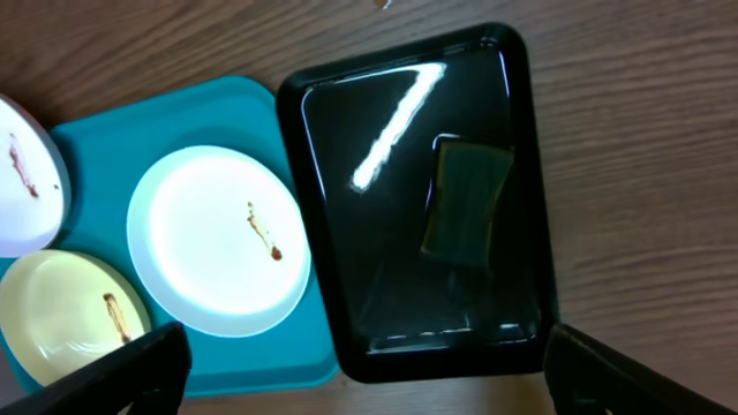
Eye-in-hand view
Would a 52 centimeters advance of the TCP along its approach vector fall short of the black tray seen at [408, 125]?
Nope
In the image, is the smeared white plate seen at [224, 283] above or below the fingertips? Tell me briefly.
In the image, the smeared white plate seen at [224, 283] is above the fingertips.
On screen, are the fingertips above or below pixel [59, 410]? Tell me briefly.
In the picture, the fingertips are above pixel [59, 410].
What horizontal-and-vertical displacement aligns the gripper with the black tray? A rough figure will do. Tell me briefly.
Just 3 centimeters right and 0 centimeters up.
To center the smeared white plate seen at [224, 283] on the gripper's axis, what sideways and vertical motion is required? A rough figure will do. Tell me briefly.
It's 14 centimeters left and 16 centimeters down.
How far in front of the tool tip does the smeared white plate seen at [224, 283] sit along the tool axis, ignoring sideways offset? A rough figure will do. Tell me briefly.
Still 24 centimeters.
